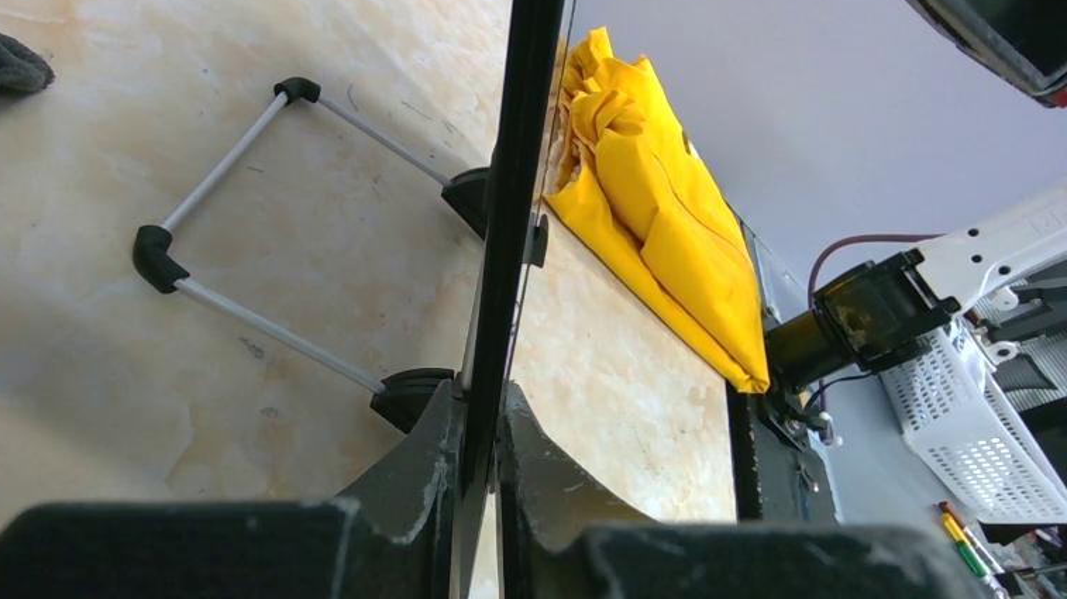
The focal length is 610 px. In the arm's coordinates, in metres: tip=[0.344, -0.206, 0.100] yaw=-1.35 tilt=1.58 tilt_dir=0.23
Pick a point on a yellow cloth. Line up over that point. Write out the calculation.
Yellow cloth: pixel (637, 203)
Going straight down, the gripper lands at: (319, 516)
Error right in the image ≈ 0.183 m
Error up in the image ≈ 0.268 m
Image right, in the arm's axes = (cos(yaw), sin(yaw)) = (cos(-1.35), sin(-1.35)) = (0.219, -0.976)
Image up, in the arm's axes = (-sin(yaw), cos(yaw)) = (0.976, 0.219)
Move = error right × image right + error up × image up = 0.183 × (0.219, -0.976) + 0.268 × (0.976, 0.219) = (0.302, -0.120) m
Goal = tip + move = (0.344, -0.206) + (0.302, -0.120) = (0.646, -0.326) m
Length of the move = √(0.302² + (-0.120)²) = 0.325 m
Lined up before the move (within 0.02 m)? 0.325 ≥ 0.02, so no
